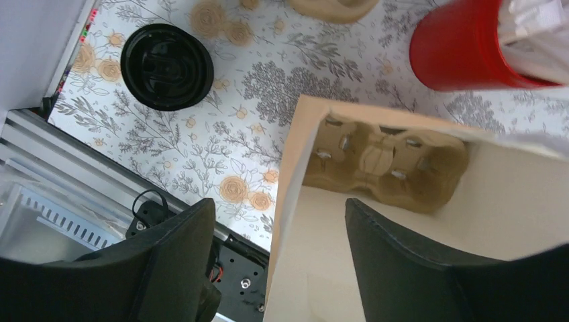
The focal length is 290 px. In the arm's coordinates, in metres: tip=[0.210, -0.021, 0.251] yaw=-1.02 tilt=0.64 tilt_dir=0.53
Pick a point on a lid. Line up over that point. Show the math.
Lid: pixel (166, 65)
Spot straight below the gripper: (280, 135)
Error right in the image: about -0.122 m
Error up in the image: about 0.083 m
Image right, in the arm's axes = (cos(yaw), sin(yaw)) = (cos(-1.02), sin(-1.02)) = (0.523, -0.852)
Image up, in the arm's axes = (-sin(yaw), cos(yaw)) = (0.852, 0.523)
Move = error right * image right + error up * image up = -0.122 * (0.523, -0.852) + 0.083 * (0.852, 0.523) = (0.007, 0.147) m
Target = tip + move = (0.210, -0.021) + (0.007, 0.147) = (0.217, 0.126) m
Length of the move = sqrt(0.007^2 + 0.147^2) = 0.147 m
Lined up already (within 0.02 m)? 0.147 >= 0.02, so no
